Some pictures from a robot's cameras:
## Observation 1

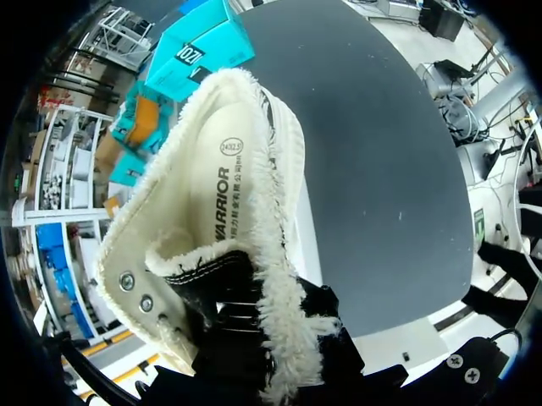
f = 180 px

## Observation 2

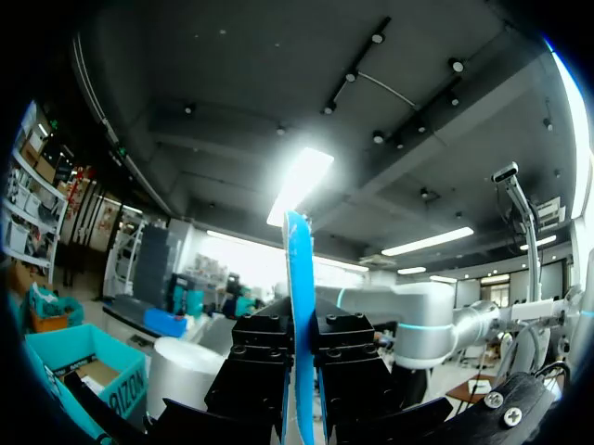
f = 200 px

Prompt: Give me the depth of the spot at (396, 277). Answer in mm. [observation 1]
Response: 283 millimeters

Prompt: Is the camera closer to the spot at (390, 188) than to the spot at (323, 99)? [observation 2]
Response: no

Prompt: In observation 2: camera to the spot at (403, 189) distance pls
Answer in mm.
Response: 2626 millimeters

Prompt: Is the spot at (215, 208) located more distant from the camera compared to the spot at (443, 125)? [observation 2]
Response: yes

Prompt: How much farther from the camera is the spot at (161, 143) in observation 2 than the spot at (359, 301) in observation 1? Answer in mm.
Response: 2211 millimeters

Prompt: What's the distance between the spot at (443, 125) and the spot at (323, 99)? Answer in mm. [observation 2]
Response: 1170 millimeters

